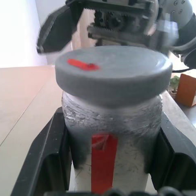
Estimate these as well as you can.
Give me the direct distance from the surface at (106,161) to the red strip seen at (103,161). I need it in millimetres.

Roughly 1 millimetre in a straight line.

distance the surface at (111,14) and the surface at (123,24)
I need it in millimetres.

Around 13 millimetres.

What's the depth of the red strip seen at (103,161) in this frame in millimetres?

About 65 millimetres from the camera.

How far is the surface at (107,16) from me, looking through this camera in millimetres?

The camera is 139 millimetres from the surface at (107,16).

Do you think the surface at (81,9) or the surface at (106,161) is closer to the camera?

the surface at (106,161)

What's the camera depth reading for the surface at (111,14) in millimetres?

Around 137 millimetres.

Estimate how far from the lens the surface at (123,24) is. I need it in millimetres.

Somewhere near 136 millimetres.

